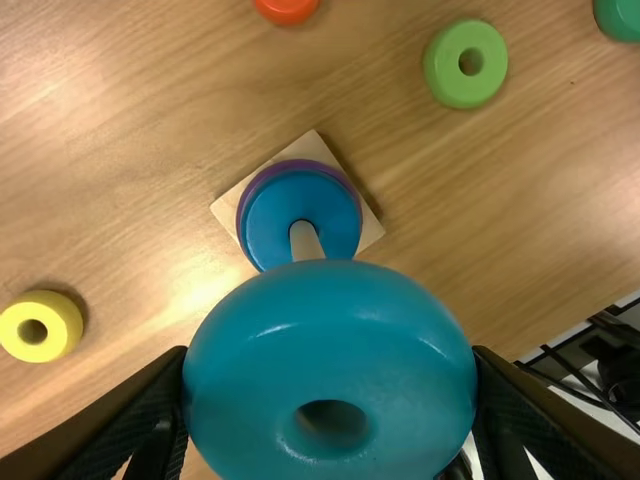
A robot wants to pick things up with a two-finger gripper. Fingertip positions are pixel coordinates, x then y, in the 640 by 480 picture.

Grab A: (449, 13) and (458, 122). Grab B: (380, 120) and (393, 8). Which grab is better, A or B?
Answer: A

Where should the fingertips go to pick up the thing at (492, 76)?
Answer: [[439, 12], [478, 121]]

